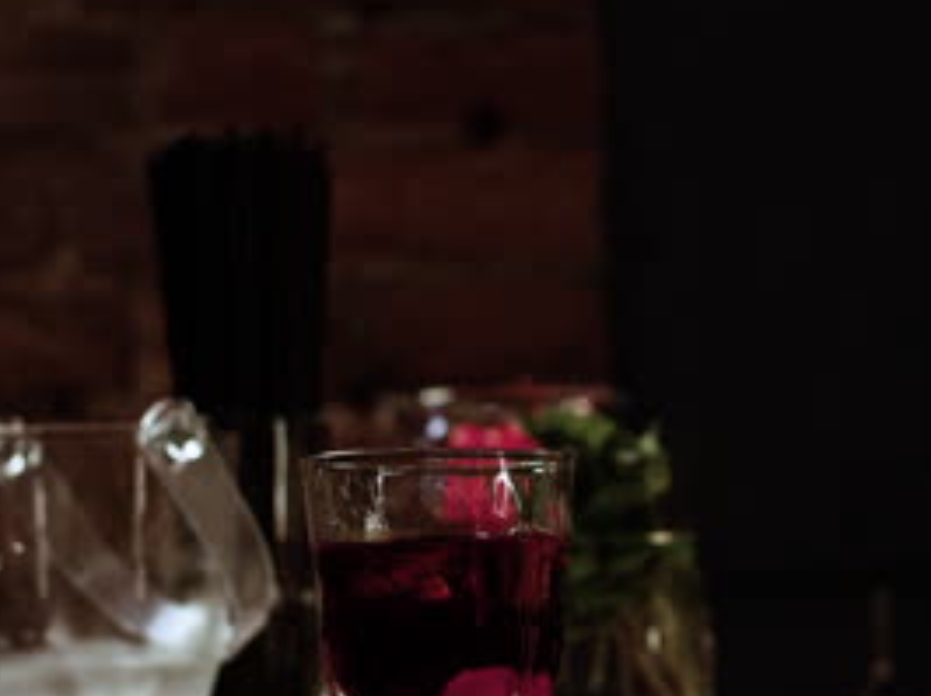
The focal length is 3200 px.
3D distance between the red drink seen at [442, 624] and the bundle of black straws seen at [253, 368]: 207 millimeters
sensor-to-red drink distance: 954 millimeters
